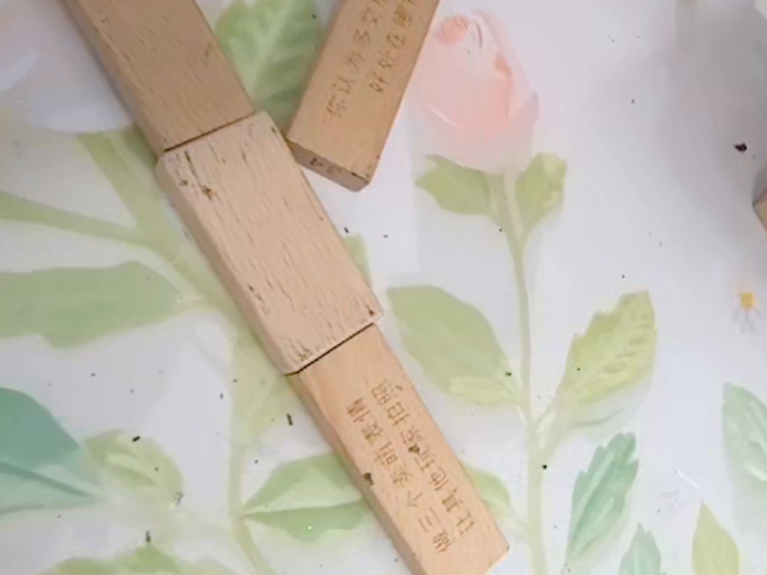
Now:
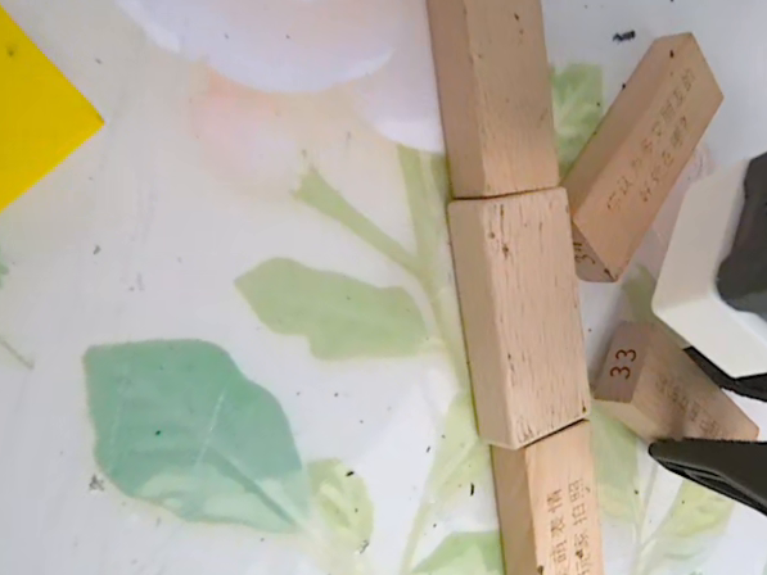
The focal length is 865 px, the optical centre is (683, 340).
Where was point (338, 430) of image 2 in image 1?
[108, 404]
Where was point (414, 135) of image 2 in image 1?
[90, 119]
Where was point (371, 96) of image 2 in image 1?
[29, 100]
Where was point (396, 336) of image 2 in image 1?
[144, 305]
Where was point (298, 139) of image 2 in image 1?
out of view
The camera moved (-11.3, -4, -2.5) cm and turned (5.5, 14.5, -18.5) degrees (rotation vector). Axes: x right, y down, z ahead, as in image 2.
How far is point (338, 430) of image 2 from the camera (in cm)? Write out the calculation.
Match in image 1: (108, 404)
Lens distortion: small
With the camera's turn undone = (108, 404) rotated by (-5.5, -14.5, 18.5) degrees = (-281, 239)
Shift in x = -281 − 338 = -619 px
Pixels from centre = -281 − 683 = -964 px
Depth = (focal length × move right − pixels from centre × move ahead) ÷ shift = (865 × (-11.3) − (-964) × (-2.5)) ÷ (-619) = (-9774.5 − 2410) ÷ (-619) = -12184.5 ÷ (-619) = 19.7 cm
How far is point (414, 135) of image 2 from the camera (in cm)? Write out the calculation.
Match in image 1: (90, 119)
Lens distortion: small, but non-square pixels can throw off triangulation
Estimated depth ≈ 20.7 cm
